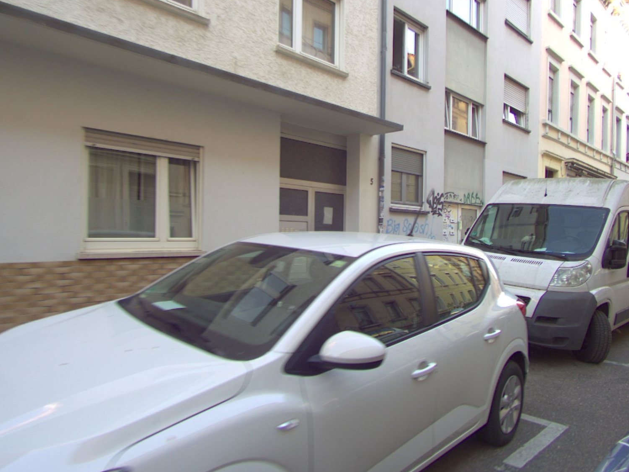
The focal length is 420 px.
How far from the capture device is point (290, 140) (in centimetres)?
710

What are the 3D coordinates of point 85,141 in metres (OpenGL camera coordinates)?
(-2.61, 1.04, -4.64)

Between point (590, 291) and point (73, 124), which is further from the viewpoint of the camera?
point (590, 291)

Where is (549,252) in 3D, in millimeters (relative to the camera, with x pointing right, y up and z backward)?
(3158, -210, -5775)

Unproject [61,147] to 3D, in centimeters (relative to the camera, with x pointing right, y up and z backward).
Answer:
(-277, 92, -443)

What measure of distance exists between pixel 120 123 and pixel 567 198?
618 centimetres

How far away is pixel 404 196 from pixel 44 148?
6.62 metres

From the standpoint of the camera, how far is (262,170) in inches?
246

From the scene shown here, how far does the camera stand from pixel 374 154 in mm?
8026

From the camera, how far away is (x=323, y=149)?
759 cm

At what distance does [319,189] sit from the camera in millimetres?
7484

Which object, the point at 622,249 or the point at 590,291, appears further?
the point at 622,249

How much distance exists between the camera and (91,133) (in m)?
4.69

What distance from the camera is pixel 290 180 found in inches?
276

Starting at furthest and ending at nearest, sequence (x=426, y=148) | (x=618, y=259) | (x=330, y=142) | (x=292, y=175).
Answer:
(x=426, y=148) > (x=330, y=142) > (x=292, y=175) > (x=618, y=259)

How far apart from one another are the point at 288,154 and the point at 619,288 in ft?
16.7

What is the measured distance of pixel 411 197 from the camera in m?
9.10

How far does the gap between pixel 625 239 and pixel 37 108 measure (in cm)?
719

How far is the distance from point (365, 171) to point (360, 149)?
41 cm

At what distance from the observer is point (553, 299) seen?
17.0 ft

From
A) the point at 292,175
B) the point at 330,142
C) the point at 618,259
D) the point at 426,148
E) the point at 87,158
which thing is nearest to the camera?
the point at 87,158

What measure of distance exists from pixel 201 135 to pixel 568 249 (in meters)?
5.09

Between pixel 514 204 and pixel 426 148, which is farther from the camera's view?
pixel 426 148
